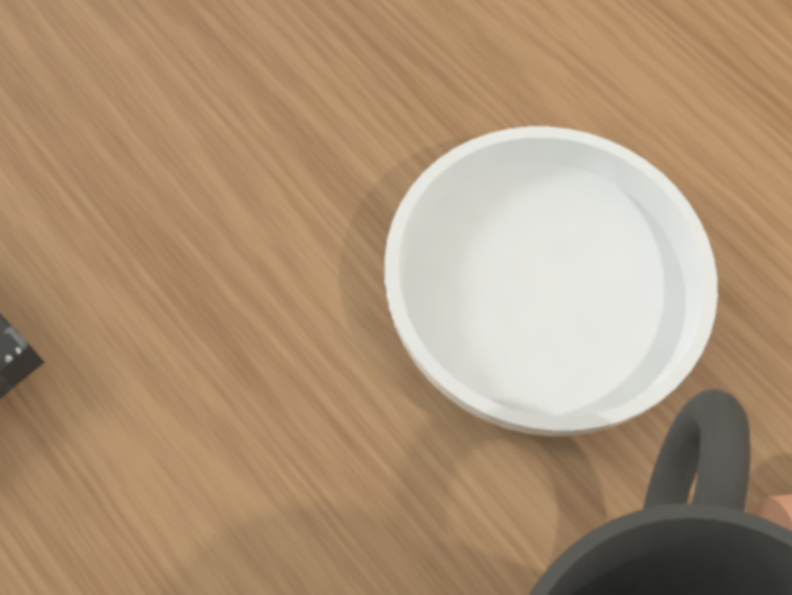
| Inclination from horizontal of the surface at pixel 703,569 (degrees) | 86 |
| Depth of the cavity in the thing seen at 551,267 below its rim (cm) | 1.1 |
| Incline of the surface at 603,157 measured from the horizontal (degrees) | 84 |
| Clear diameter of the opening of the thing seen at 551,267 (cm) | 8.5 |
